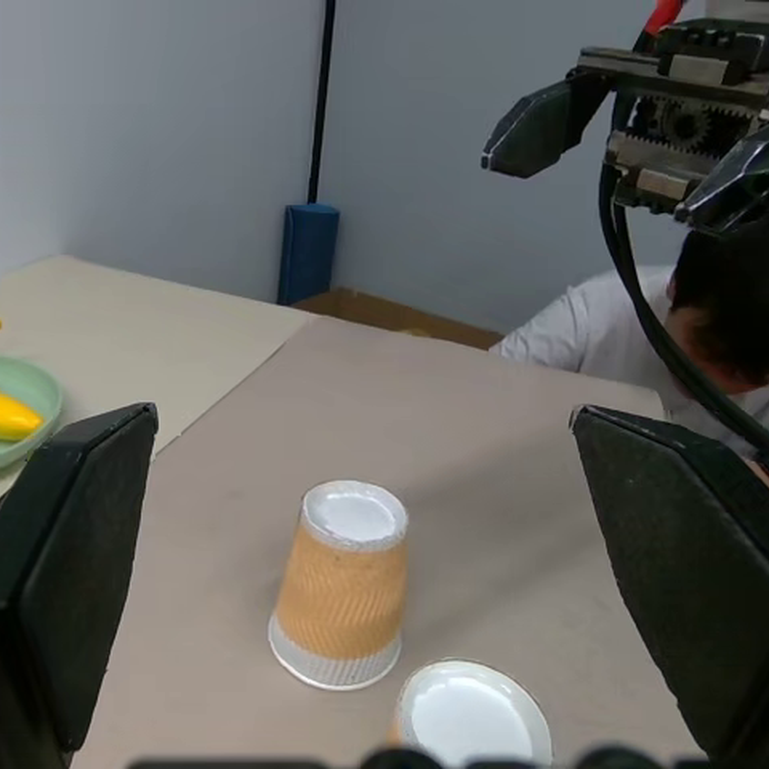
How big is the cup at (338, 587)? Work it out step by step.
Physical size ≈ 10.2 cm
Edge pixels: (329, 689), (349, 480)
Apparent size = sqrt((349 - 329)^2 + (689 - 480)^2) = 210 px
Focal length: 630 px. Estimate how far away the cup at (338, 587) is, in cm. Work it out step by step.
Distance = focal length * physical size / apparent size = 630 * 10.2 / 210 = 30.6 cm
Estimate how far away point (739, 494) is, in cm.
6.9
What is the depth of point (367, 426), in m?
0.549
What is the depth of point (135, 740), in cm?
27.4
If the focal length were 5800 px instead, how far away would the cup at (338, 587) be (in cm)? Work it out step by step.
Distance = focal length * physical size / apparent size = 5800 * 10.2 / 210 = 281.7 cm
